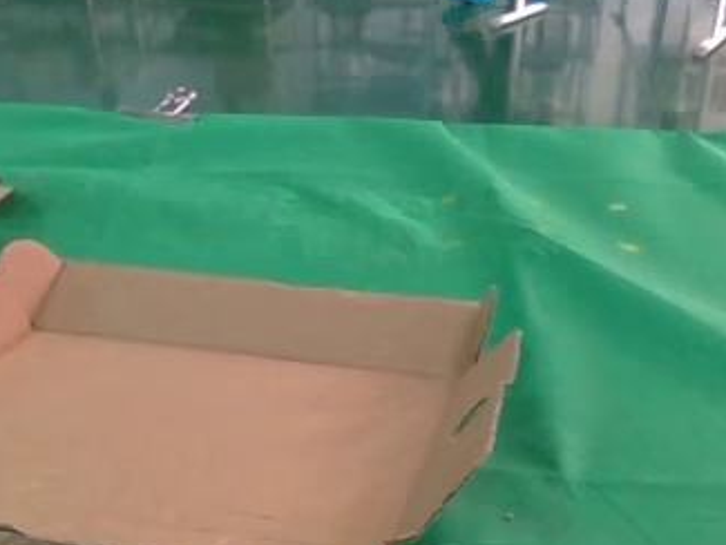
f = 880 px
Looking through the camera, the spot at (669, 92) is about 311.7 cm away.
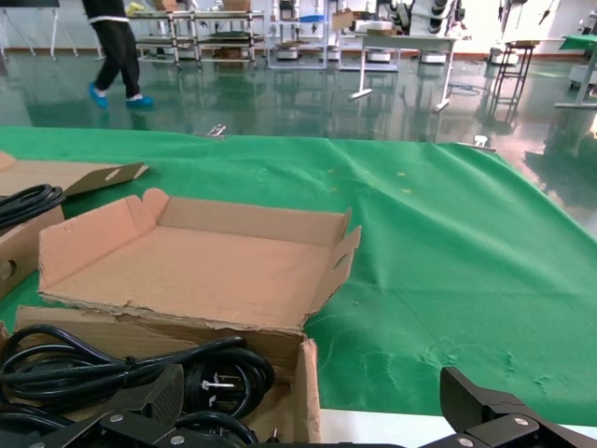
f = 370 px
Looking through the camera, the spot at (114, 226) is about 39.6 cm away.
